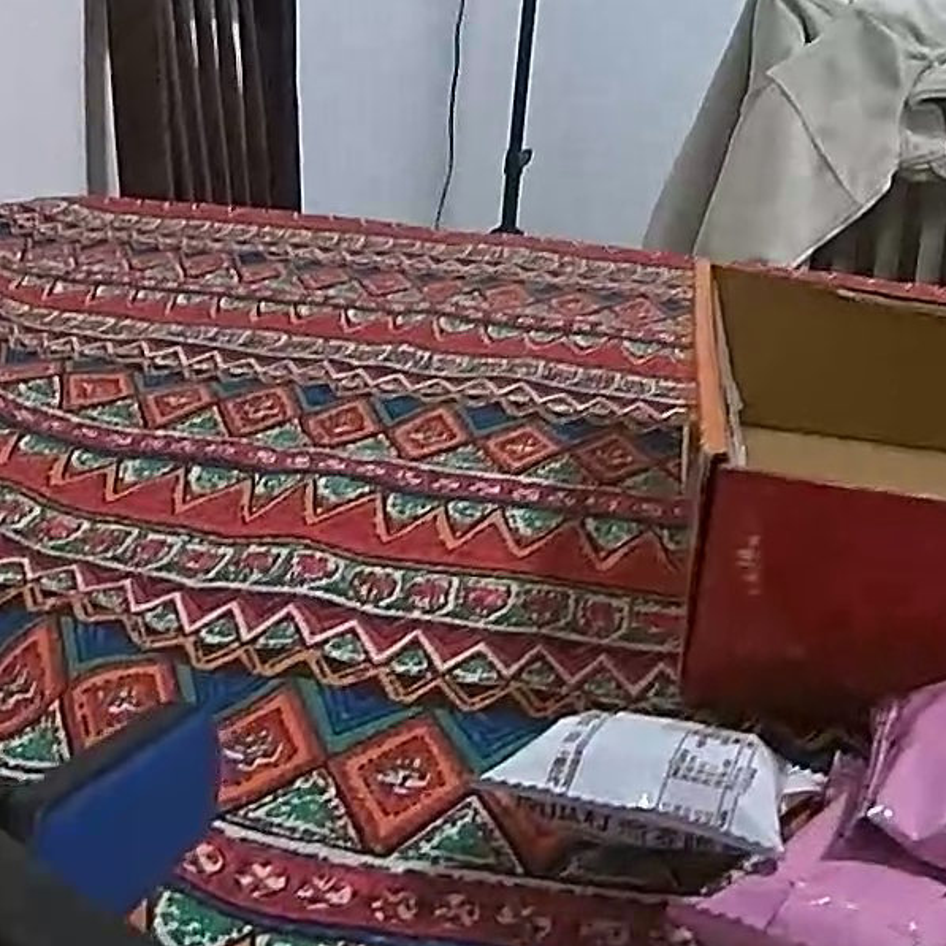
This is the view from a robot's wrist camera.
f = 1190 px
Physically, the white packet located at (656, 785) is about 57 millimetres in length.
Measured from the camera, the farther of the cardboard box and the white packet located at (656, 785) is the cardboard box.
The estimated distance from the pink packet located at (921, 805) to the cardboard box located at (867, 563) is 75 millimetres.
